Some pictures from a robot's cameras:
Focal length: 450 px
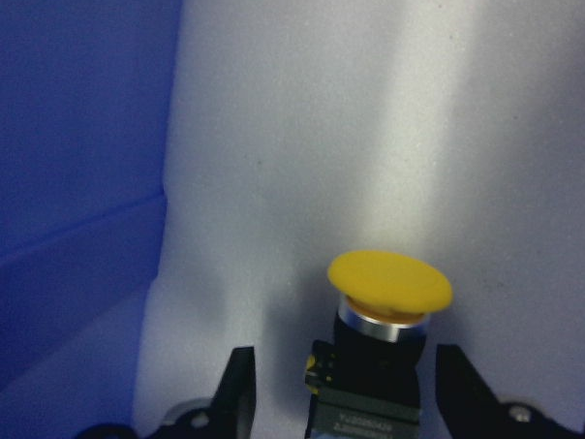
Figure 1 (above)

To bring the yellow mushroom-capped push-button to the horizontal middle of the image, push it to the left.
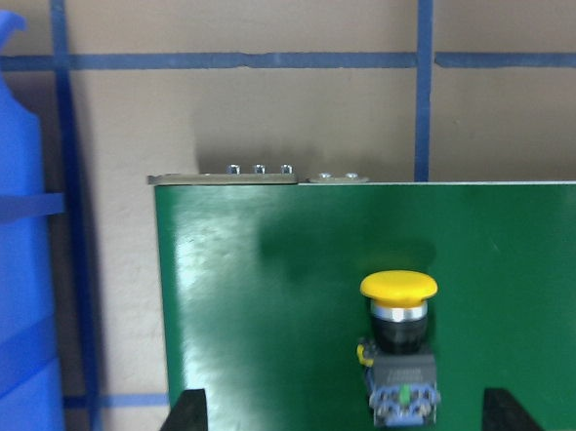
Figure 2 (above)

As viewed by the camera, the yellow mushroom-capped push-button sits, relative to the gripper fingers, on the right.
